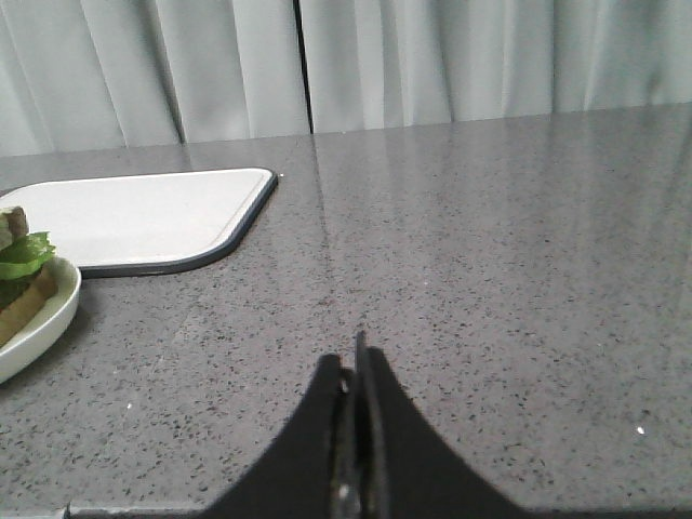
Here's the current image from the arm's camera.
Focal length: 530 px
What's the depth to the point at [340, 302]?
328 mm.
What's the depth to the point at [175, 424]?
243 mm.
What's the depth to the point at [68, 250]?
434 mm.
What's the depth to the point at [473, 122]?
735 mm.
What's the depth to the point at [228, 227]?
439 mm.
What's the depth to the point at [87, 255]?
418 mm.
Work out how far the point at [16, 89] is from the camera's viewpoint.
777 mm.
